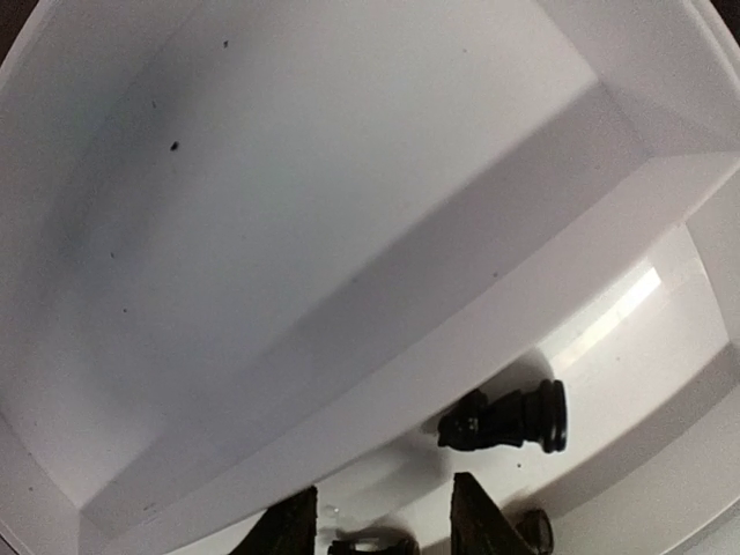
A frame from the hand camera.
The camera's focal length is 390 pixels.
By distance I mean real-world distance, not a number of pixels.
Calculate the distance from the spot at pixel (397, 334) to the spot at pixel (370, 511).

Roughly 60 mm

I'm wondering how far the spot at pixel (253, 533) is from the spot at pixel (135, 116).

Roughly 102 mm

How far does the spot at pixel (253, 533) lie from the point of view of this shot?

Roughly 63 mm

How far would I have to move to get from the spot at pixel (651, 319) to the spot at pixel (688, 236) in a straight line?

Roughly 23 mm

